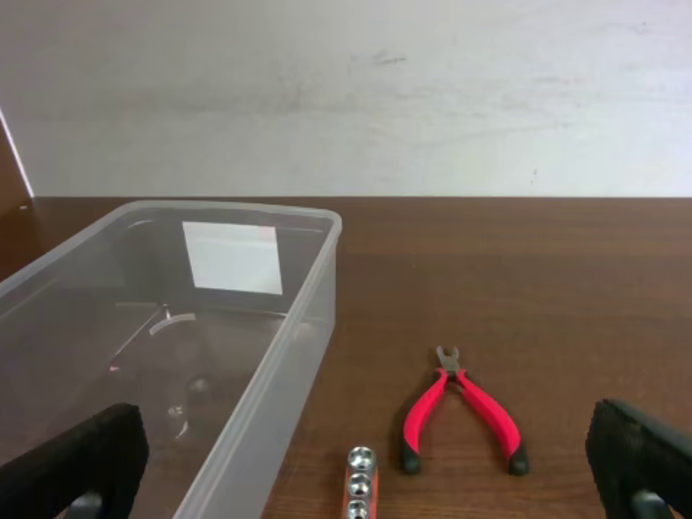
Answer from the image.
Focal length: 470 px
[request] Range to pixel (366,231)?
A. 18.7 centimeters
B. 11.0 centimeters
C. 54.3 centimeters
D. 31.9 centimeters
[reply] C
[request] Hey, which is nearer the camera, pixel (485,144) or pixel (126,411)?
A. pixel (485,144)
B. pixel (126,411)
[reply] B
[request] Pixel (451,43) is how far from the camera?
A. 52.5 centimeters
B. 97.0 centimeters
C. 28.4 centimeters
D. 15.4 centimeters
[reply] A
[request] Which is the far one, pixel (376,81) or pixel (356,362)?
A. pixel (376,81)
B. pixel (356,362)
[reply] A
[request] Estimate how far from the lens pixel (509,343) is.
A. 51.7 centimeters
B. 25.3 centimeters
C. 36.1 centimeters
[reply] C
